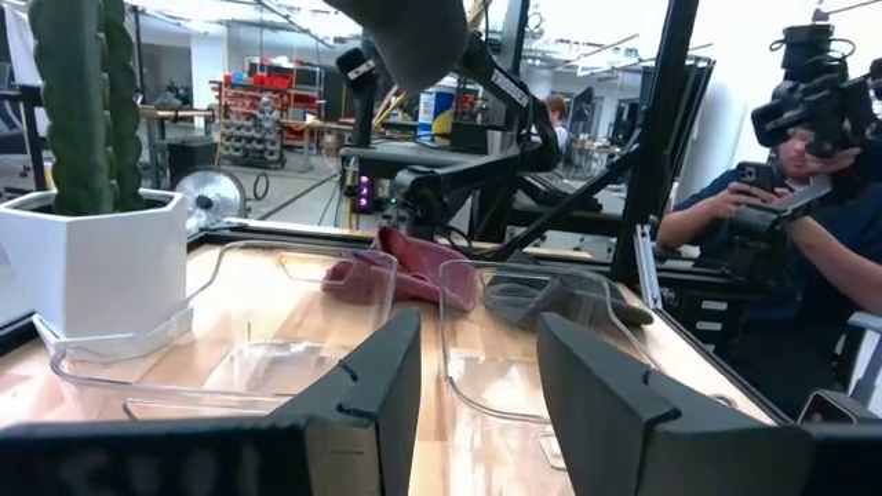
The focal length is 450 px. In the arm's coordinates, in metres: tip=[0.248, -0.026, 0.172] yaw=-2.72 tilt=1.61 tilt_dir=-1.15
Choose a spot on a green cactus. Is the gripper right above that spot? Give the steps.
Green cactus: at (77, 26)
Spot straight below the gripper: below the image
Error right in the image: about -0.321 m
Error up in the image: about 0.299 m
Image right, in the arm's axes = (cos(yaw), sin(yaw)) = (cos(-2.72), sin(-2.72)) = (-0.912, -0.409)
Image up, in the arm's axes = (-sin(yaw), cos(yaw)) = (0.409, -0.912)
Move = error right * image right + error up * image up = -0.321 * (-0.912, -0.409) + 0.299 * (0.409, -0.912) = (0.415, -0.141) m
Goal = tip + move = (0.248, -0.026) + (0.415, -0.141) = (0.663, -0.167) m
Length of the move = sqrt(0.415^2 + (-0.141)^2) = 0.438 m
Lined up (within 0.02 m)? 0.438 >= 0.02, so no
